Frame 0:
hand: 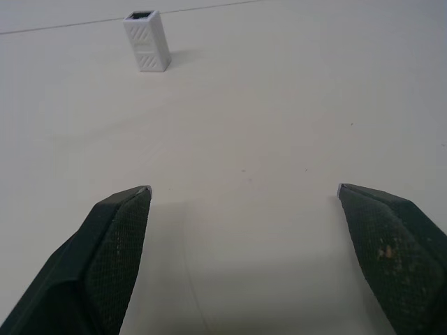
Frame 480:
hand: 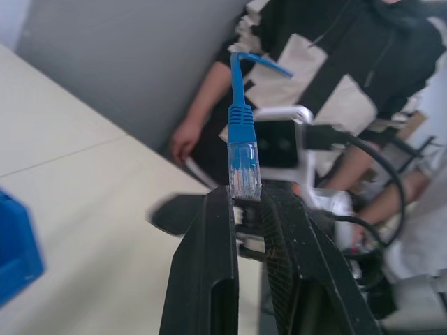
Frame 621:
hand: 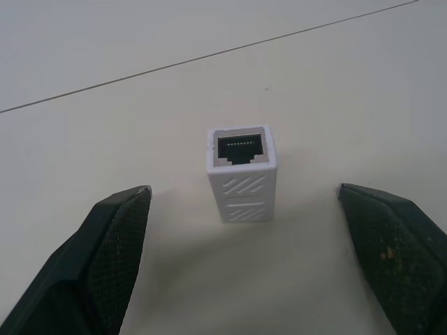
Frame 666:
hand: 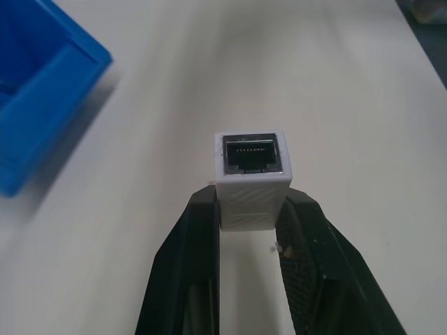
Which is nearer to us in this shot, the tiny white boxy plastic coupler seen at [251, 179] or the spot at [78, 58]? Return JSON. {"answer": "tiny white boxy plastic coupler seen at [251, 179]"}
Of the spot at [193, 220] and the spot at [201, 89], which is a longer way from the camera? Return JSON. {"answer": "spot at [201, 89]"}
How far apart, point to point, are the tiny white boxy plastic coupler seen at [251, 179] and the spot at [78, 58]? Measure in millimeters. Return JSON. {"answer_mm": 159}
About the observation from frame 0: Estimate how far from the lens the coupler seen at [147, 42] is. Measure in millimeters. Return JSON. {"answer_mm": 175}
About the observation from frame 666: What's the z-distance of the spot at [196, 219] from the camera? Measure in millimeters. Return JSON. {"answer_mm": 75}
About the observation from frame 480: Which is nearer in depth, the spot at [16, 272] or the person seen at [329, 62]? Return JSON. {"answer": "spot at [16, 272]"}
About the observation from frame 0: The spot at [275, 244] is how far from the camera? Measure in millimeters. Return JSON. {"answer_mm": 99}
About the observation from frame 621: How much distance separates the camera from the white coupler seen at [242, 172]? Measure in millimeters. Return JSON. {"answer_mm": 84}
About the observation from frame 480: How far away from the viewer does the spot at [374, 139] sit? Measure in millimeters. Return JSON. {"answer_mm": 772}
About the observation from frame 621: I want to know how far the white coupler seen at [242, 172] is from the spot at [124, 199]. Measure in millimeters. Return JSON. {"answer_mm": 35}
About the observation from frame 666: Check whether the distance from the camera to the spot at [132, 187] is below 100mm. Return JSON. {"answer": false}
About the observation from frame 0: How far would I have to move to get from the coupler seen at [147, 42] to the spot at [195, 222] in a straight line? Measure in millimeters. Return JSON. {"answer_mm": 128}
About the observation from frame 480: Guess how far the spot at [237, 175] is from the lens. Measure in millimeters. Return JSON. {"answer_mm": 104}
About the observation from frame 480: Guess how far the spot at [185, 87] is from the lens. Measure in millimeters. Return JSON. {"answer_mm": 875}
